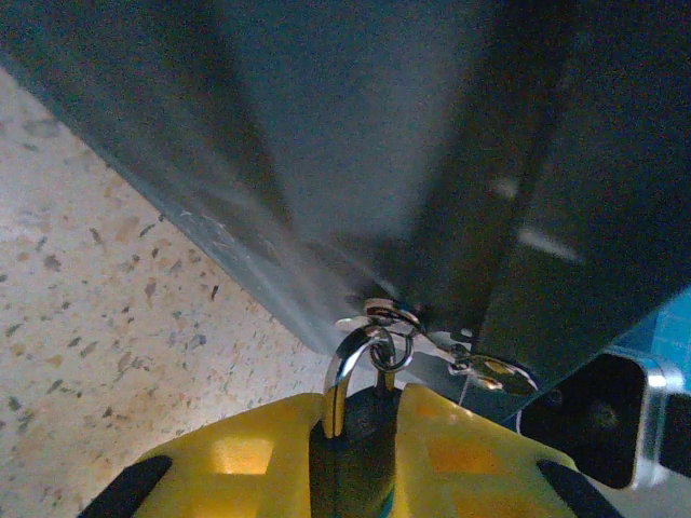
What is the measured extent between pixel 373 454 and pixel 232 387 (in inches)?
2.02

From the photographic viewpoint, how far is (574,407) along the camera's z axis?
0.149m

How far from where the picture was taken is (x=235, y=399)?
4.76 inches

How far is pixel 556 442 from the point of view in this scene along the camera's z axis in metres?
0.152

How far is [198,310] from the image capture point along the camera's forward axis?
95 millimetres

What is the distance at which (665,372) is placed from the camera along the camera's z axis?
0.132 meters

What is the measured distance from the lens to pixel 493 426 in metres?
0.072

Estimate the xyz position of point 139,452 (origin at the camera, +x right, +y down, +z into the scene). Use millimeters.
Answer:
(-44, 41, 88)

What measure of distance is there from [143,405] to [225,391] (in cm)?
3.1

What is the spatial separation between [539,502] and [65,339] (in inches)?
2.85

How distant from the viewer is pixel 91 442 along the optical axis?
7.6cm

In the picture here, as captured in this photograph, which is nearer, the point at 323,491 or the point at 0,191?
the point at 0,191

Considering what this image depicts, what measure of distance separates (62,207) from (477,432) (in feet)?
0.242

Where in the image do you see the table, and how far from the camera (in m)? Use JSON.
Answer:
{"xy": [98, 325], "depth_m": 0.071}

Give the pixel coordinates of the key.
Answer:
(488, 373)

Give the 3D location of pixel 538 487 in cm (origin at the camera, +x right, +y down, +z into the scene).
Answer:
(2.6, 3.1, 5.6)

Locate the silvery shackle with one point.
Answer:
(342, 370)

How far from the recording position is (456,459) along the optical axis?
0.071m

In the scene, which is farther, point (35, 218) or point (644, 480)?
point (644, 480)
